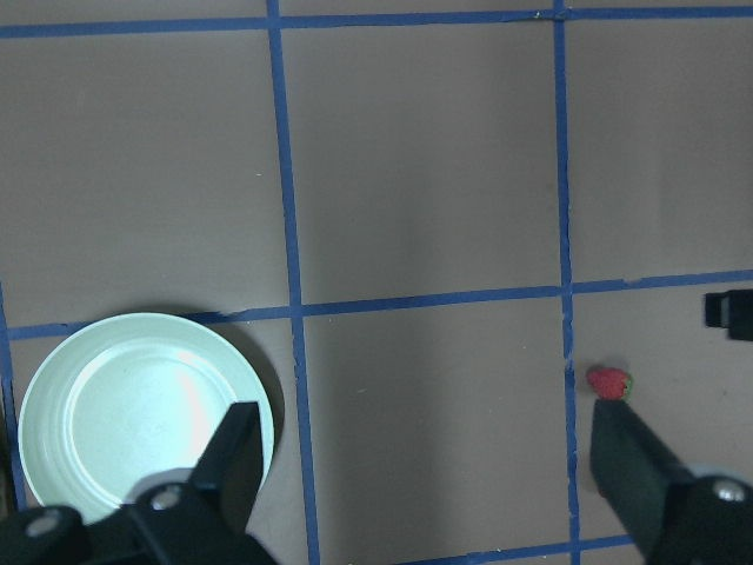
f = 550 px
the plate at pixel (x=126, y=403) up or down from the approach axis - Down.
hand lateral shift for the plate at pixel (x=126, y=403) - Left 9in.
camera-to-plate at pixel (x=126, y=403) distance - 18in.
